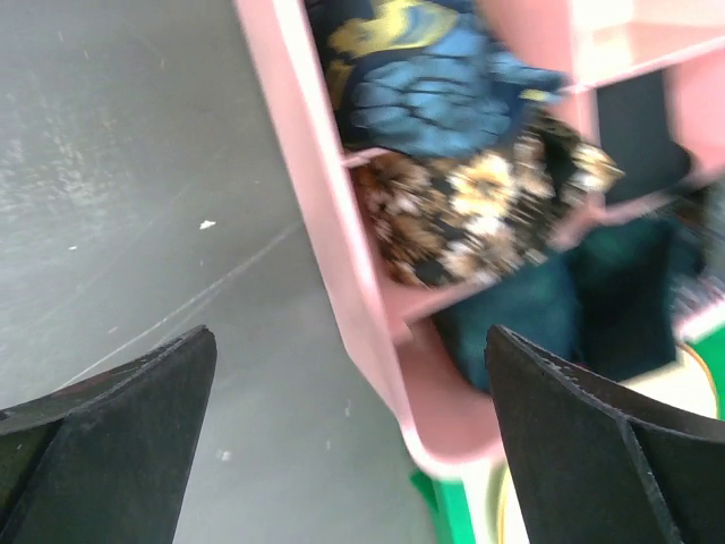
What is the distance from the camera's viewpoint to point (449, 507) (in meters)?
0.197

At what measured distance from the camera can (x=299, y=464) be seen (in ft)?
0.768

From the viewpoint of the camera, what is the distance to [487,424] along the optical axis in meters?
0.177

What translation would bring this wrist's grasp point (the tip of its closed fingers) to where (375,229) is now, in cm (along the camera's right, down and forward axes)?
(0.9, -3.9, 3.5)

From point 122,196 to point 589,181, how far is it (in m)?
0.188

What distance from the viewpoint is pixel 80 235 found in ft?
0.571

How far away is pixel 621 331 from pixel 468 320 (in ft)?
0.180

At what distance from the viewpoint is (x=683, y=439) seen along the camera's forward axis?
0.204 ft

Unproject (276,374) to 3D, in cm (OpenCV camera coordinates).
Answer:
(-4.2, 4.9, 21.9)

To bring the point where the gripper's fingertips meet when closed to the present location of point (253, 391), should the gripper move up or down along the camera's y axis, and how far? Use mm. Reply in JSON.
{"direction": "down", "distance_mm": 36}

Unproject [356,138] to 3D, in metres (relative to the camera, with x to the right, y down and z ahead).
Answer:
(-0.002, -0.045, 0.147)

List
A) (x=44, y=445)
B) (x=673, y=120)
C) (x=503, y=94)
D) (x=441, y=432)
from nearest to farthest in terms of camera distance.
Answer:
(x=44, y=445), (x=503, y=94), (x=441, y=432), (x=673, y=120)

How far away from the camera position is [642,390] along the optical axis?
11.44 inches

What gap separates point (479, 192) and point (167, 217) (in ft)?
0.417

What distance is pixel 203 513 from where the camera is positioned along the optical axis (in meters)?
0.219

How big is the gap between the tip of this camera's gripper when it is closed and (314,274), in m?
0.072

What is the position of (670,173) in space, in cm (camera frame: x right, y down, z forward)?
(14.2, -4.7, 20.3)

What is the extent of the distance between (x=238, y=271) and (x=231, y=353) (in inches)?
1.54

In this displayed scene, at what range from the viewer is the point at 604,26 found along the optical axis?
0.782 ft

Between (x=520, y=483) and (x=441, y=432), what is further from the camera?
(x=441, y=432)

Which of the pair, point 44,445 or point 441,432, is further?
point 441,432

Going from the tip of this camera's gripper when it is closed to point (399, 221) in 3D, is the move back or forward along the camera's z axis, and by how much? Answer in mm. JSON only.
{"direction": "forward", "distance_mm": 20}

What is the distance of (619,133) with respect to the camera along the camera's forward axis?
0.622 feet

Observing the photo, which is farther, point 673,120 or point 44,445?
point 673,120

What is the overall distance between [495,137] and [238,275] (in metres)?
0.123

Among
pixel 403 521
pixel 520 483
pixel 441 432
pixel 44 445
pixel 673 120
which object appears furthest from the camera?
pixel 403 521

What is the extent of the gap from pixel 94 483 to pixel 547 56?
0.202 metres
